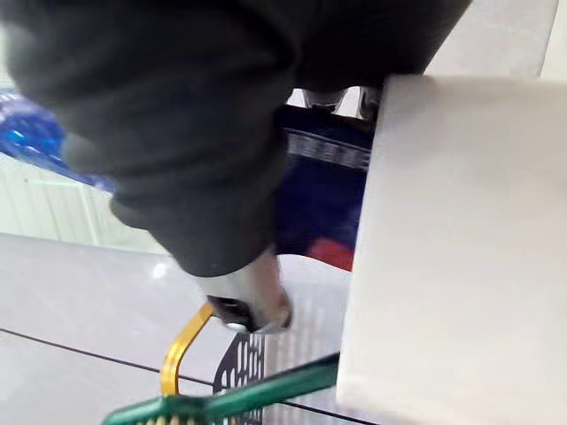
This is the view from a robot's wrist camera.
Can you tell how far the green toothbrush at <265, 390> is from the camera?
[1] 42 mm [2] 84 mm
Answer:
[2]
When you look at this picture and think about how far things are from the camera, which would you say is nearer, point <427, 331> or point <196, 398>?
[1] point <427, 331> [2] point <196, 398>
Answer:
[1]
What is the depth value of point <413, 85>?
[1] 63 mm [2] 23 mm [3] 38 mm
Answer:
[1]
